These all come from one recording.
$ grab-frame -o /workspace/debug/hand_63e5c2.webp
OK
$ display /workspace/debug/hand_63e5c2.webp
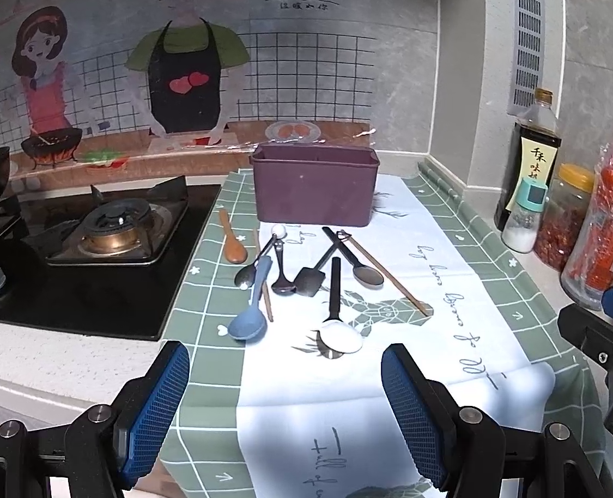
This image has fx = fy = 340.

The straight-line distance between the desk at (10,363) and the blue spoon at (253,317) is 0.29 m.
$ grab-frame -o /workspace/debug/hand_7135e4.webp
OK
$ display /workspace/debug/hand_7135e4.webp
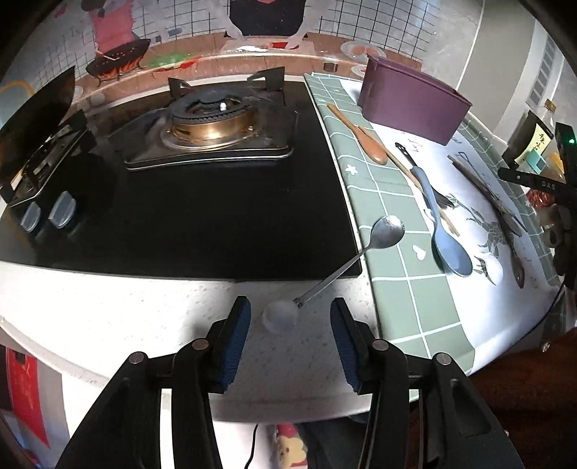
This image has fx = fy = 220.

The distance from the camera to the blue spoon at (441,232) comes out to 0.19 m.
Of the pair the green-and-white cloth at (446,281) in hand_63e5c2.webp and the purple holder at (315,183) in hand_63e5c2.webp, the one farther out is the purple holder.
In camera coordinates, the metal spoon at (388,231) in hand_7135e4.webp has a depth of 0.17 m.
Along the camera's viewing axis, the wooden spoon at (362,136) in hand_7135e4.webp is 0.26 m out.
